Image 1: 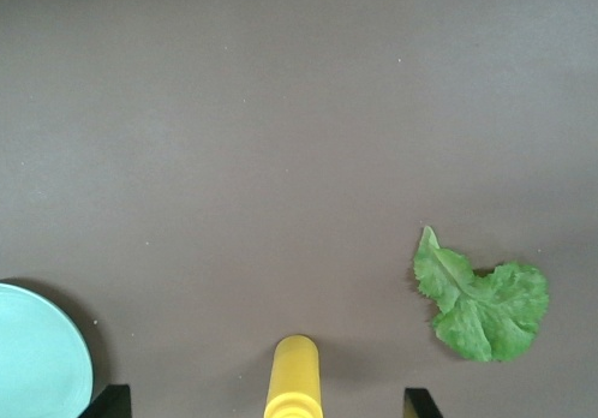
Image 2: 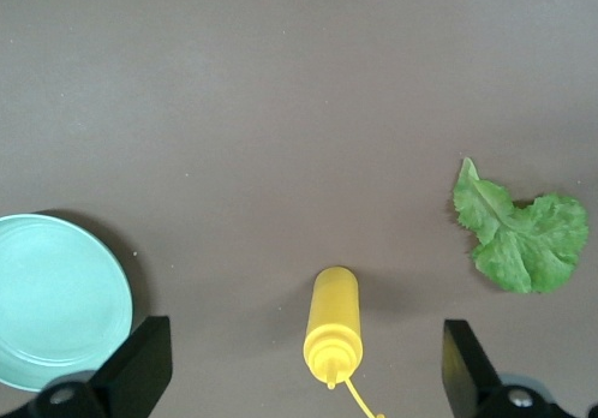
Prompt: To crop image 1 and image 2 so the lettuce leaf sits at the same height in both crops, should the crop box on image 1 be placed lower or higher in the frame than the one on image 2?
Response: lower

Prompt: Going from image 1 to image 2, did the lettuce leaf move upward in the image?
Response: yes

